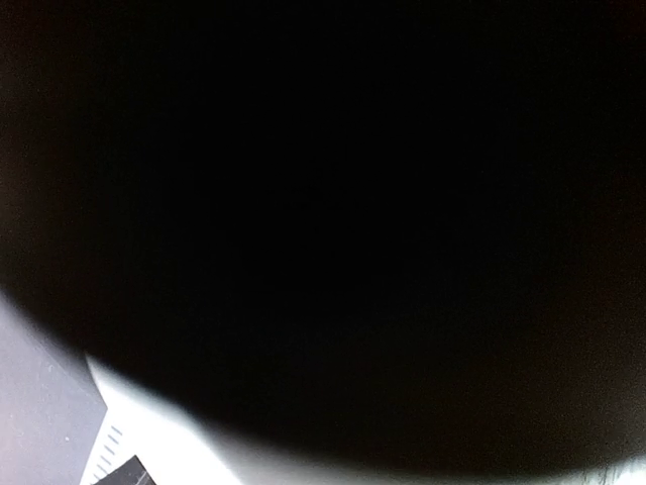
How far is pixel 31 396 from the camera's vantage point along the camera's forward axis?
0.834 ft

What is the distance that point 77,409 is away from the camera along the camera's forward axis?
0.797 feet

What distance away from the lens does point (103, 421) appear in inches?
9.26

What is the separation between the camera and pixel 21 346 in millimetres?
286

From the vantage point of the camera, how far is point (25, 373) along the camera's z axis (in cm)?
26.9

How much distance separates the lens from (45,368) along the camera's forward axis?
0.269 m

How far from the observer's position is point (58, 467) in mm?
216

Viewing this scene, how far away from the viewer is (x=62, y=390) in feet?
0.834
